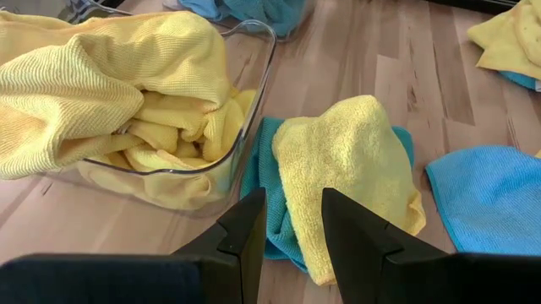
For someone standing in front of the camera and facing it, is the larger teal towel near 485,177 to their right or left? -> left
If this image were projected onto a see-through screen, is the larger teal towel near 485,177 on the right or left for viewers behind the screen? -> left
